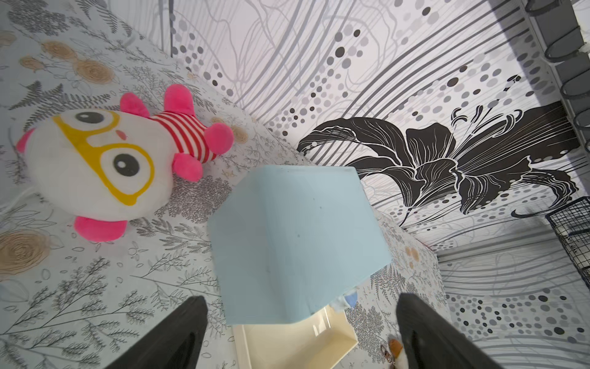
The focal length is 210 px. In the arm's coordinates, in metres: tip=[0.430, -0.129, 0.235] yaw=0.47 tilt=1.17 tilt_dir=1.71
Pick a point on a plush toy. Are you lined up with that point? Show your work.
Plush toy: pixel (103, 159)
Spot straight below the gripper: (182, 322)
Gap right in the picture ≈ -0.120 m
Gap up in the picture ≈ 0.119 m
Picture right, in the arm's axes = (cos(yaw), sin(yaw)) = (cos(0.47), sin(0.47)) = (0.892, 0.453)
Picture up, in the arm's axes = (-sin(yaw), cos(yaw)) = (-0.453, 0.892)
Move = gap right · picture right + gap up · picture up = -0.120 · (0.892, 0.453) + 0.119 · (-0.453, 0.892) = (-0.161, 0.052) m
Target = tip + move = (0.430, -0.129) + (-0.161, 0.052) = (0.269, -0.077) m
Length of the move = √((-0.161)² + 0.052²) = 0.169 m
Lined up (within 0.02 m)? 0.169 ≥ 0.02, so no
